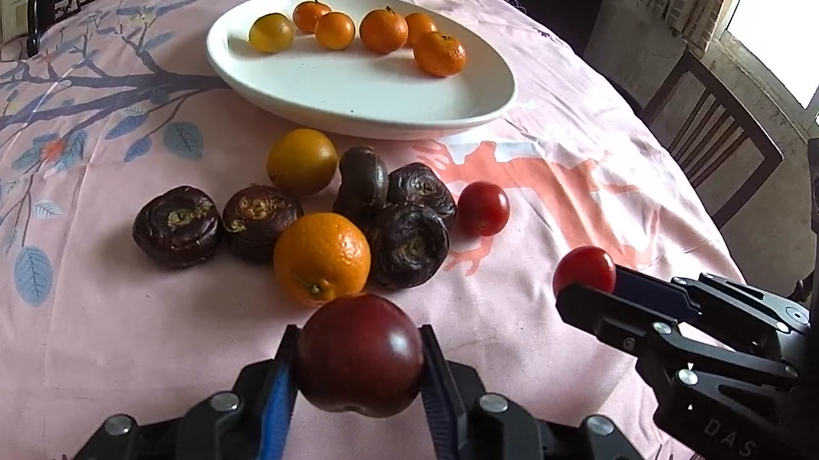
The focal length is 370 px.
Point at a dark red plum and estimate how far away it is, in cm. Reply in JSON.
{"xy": [361, 354], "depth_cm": 9.3}
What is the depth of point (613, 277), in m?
0.130
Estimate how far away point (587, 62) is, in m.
1.296
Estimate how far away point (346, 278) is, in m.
0.143
